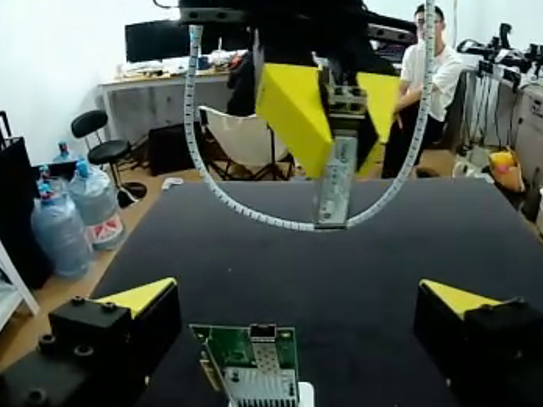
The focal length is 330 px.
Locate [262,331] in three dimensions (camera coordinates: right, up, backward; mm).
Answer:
(-6, -75, -183)

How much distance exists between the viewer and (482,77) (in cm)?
192.7

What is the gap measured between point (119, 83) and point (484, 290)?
2.648 m

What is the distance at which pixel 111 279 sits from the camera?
433 millimetres

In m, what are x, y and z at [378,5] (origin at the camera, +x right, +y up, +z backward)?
(0.896, 1.670, -2.311)

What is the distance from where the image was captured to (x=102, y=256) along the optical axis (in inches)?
64.13

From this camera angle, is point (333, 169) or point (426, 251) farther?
point (426, 251)

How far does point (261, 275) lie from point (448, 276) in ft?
0.834

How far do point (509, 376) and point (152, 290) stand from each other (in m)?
0.103

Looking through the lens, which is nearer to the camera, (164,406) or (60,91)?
(164,406)

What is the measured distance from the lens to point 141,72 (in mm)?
2428

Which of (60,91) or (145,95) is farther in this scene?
(145,95)

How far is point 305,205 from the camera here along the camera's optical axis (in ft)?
1.881

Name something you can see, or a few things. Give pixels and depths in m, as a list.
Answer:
- slim metal module (333, 184): 0.120 m

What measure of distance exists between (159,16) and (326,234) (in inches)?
114.84

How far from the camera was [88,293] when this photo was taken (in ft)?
4.580

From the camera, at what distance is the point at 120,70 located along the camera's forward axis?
2.556 metres

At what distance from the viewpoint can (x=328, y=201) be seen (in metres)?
0.125
